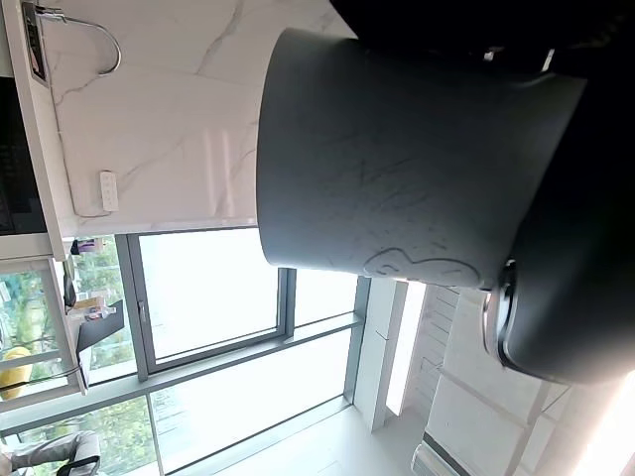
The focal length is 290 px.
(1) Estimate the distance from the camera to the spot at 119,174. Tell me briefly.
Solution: I'd say 43.7 in.
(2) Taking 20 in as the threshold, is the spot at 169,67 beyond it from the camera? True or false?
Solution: true
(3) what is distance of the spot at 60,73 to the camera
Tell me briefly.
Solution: Maybe 36.8 in.
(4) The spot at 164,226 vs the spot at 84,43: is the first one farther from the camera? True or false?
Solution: true
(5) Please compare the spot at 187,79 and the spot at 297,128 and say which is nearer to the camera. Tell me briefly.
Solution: The spot at 297,128 is closer to the camera.
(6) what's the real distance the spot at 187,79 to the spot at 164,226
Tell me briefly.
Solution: 22.9 in or so.
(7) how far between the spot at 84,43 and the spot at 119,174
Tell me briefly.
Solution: It's about 16.4 in.
